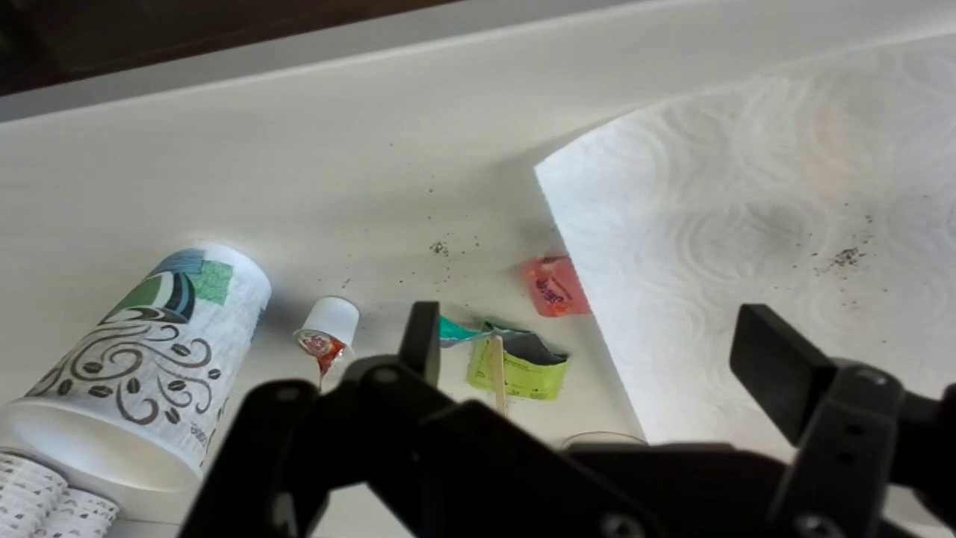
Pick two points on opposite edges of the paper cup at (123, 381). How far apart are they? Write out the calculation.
Actual span ≈ 11.8 cm
Endpoints: (89, 474), (171, 256)
Span in pixels = √((171 − 89)² + (474 − 256)²) = 233 px
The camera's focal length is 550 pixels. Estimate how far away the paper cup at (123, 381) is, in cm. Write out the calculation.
Distance from the camera = focal length × actual span / span in pixels = 550 × 11.8 / 233 = 27.9 cm
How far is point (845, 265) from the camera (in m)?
0.248
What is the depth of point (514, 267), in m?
0.286
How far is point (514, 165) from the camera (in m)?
0.239
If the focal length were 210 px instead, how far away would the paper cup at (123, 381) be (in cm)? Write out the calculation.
Distance from the camera = focal length × actual span / span in pixels = 210 × 11.8 / 233 = 10.6 cm
